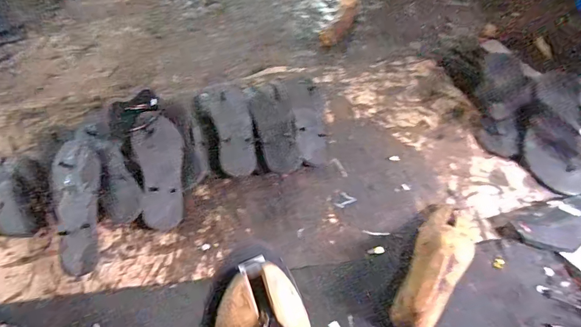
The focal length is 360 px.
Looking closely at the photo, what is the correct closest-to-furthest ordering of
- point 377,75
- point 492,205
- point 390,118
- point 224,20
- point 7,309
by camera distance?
point 7,309 → point 492,205 → point 390,118 → point 377,75 → point 224,20

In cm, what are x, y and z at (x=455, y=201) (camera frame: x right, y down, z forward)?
(30.5, 7.0, 70.1)

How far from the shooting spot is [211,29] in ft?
3.61

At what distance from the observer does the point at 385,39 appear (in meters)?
0.99

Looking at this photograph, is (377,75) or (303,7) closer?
(377,75)

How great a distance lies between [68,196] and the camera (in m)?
0.61

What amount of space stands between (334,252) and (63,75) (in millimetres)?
856

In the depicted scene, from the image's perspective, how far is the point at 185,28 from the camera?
1.11 m

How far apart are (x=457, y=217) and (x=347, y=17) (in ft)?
2.10

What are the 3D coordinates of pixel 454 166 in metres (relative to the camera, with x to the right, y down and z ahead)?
(0.324, 0.005, 0.744)

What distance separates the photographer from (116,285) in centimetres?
61.1

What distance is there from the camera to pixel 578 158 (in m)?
0.76

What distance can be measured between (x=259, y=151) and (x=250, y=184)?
70 mm

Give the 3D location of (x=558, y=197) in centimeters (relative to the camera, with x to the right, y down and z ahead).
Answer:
(46.8, 6.0, 67.0)

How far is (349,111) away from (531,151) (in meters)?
0.41

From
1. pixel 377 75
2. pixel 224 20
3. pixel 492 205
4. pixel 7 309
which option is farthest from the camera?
pixel 224 20

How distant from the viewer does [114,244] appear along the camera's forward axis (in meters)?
0.66

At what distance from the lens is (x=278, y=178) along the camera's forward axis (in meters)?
0.71

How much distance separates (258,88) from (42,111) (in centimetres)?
55.1

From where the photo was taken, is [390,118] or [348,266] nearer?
[348,266]

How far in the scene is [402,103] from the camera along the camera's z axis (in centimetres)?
85.5

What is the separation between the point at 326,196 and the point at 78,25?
38.18 inches
